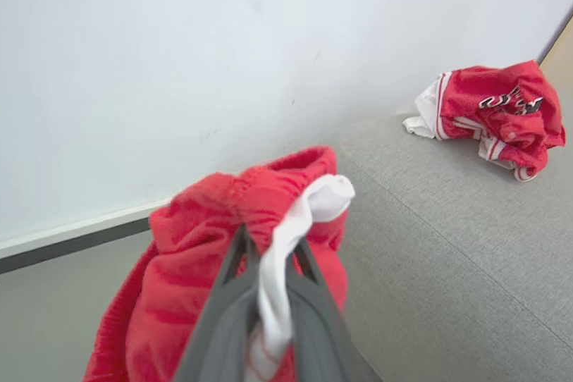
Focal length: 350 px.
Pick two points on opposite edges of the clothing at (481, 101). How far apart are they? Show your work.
Real size ≈ 19.7 cm
Edge pixels: (435, 81), (565, 137)
Apparent size = sqrt((565 - 435)^2 + (137 - 81)^2) = 142 px
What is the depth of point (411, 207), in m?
0.426
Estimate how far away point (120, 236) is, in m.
0.702
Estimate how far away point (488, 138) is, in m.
0.470
